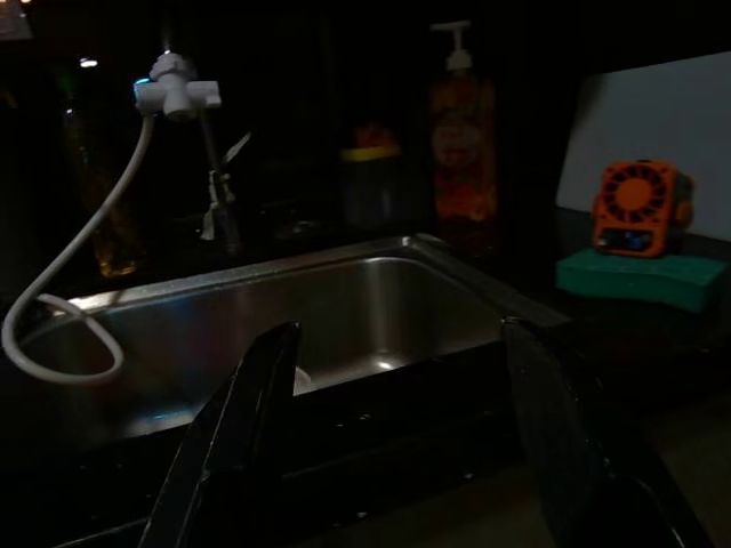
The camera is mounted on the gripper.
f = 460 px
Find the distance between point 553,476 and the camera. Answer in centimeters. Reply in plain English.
Point 553,476 is at a depth of 8.1 centimeters.
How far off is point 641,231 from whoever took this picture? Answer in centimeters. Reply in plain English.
Point 641,231 has a depth from the camera of 41.8 centimeters.
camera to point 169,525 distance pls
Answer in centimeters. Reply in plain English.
The estimated depth of point 169,525 from the camera is 6.0 centimeters.
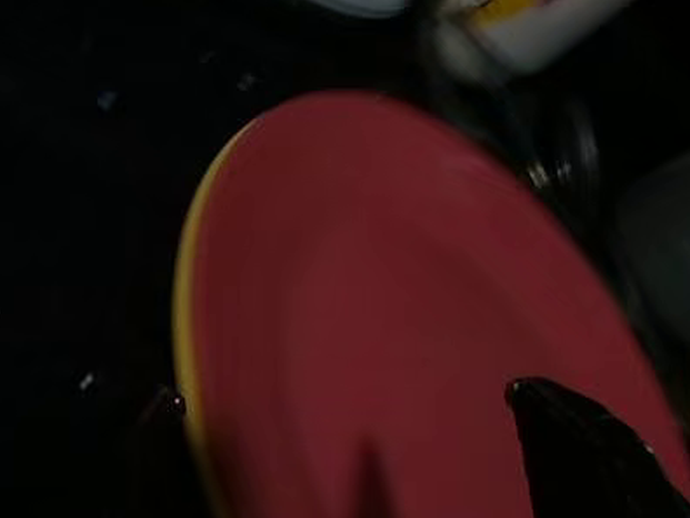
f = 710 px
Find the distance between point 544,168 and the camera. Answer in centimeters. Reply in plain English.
Point 544,168 is at a depth of 36.2 centimeters.
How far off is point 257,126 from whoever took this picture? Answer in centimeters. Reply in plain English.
Point 257,126 has a depth from the camera of 18.6 centimeters.
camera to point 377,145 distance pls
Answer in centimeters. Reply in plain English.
The estimated depth of point 377,145 from the camera is 23.4 centimeters.
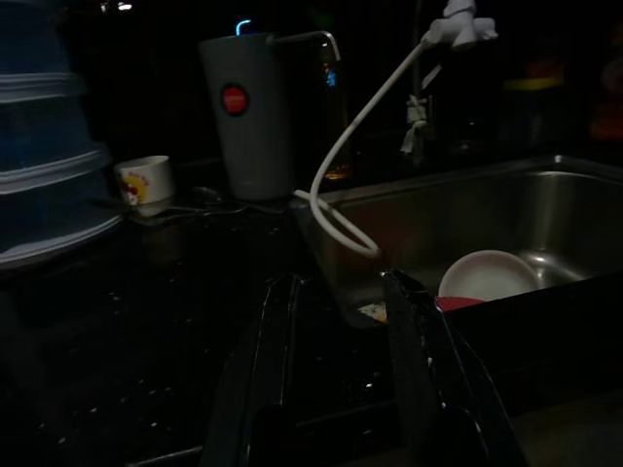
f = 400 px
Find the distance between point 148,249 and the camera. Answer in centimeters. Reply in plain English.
Point 148,249 is at a depth of 49.8 centimeters.
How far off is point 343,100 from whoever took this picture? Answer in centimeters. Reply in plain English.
Point 343,100 has a depth from the camera of 64.3 centimeters.
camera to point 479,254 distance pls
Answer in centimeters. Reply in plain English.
The estimated depth of point 479,254 from the camera is 62.8 centimeters.
